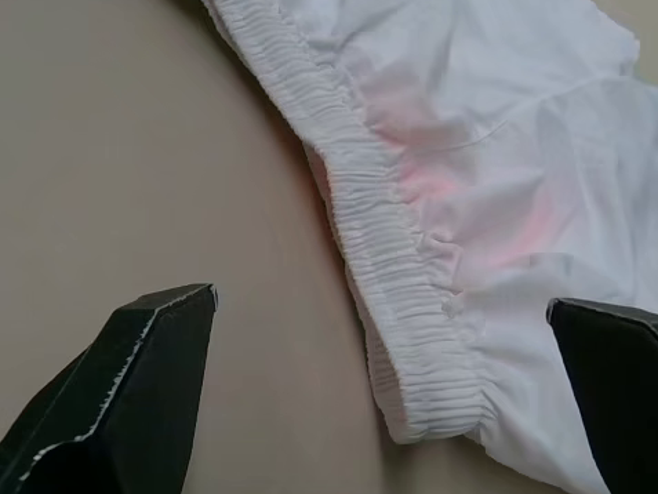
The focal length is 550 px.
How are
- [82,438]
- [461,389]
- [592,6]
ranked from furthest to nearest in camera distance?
[592,6], [461,389], [82,438]

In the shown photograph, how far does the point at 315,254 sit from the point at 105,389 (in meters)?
0.131

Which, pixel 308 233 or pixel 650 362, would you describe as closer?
pixel 650 362

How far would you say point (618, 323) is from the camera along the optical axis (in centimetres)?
7.7

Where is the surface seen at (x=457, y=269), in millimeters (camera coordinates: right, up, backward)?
(44, -8, -188)

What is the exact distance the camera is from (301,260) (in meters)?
0.186

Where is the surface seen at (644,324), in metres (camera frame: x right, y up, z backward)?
(0.043, -0.011, -0.072)

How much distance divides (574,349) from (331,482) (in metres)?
0.090

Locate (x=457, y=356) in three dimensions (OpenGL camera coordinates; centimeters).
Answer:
(4.0, -3.4, -16.7)

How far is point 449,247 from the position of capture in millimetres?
191

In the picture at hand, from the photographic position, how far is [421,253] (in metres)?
0.187

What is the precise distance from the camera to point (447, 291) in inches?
7.17

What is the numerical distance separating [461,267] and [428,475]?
2.75 inches

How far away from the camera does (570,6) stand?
0.371 m

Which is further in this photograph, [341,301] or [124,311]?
[341,301]

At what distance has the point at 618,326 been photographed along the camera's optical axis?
0.253 feet

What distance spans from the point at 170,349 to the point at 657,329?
66 mm

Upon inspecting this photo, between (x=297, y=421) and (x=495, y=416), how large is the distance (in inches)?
2.32

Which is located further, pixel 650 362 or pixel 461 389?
pixel 461 389

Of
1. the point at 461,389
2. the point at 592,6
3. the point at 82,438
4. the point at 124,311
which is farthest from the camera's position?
the point at 592,6

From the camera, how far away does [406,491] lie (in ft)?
0.536

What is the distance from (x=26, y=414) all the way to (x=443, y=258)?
0.149 m

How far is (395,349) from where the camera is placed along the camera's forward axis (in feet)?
0.536
